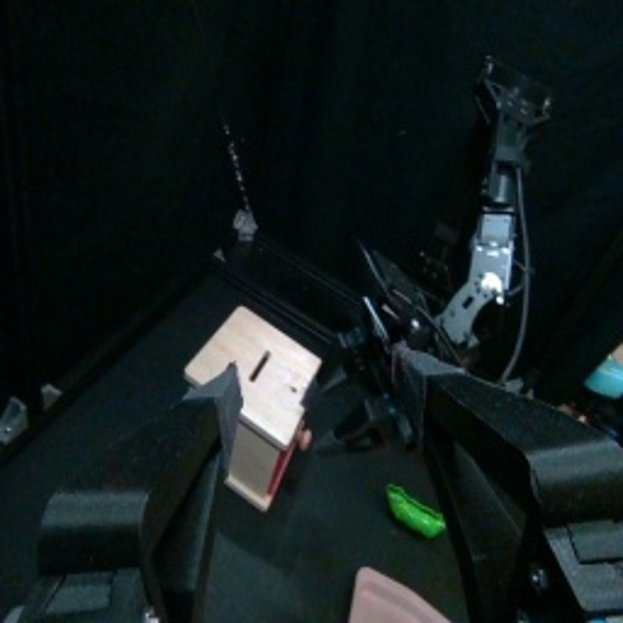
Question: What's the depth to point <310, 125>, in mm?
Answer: about 890 mm

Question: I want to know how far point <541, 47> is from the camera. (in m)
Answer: about 0.709 m

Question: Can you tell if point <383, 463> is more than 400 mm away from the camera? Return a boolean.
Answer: true

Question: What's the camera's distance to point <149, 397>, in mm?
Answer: about 555 mm

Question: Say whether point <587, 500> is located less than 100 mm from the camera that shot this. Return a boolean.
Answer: true

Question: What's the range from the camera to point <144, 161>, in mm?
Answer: about 549 mm

